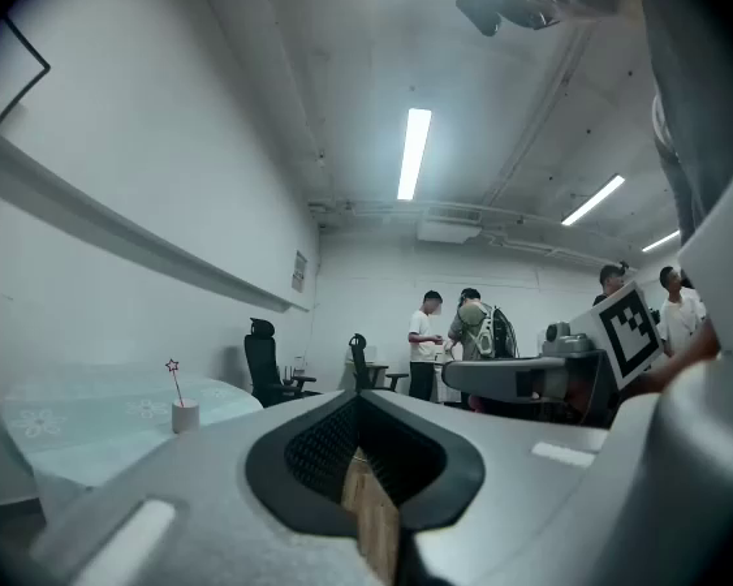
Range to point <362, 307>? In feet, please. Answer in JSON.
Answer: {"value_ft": 10.7}
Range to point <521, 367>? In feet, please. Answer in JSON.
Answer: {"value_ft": 0.4}
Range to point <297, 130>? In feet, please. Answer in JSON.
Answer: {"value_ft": 5.4}
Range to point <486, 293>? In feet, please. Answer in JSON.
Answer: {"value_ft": 10.7}
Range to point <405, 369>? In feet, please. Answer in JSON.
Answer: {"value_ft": 9.9}
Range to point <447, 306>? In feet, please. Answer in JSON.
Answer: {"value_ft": 10.6}
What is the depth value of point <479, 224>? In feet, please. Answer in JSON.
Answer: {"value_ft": 9.5}
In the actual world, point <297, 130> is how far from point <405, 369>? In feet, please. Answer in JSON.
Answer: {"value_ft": 11.5}
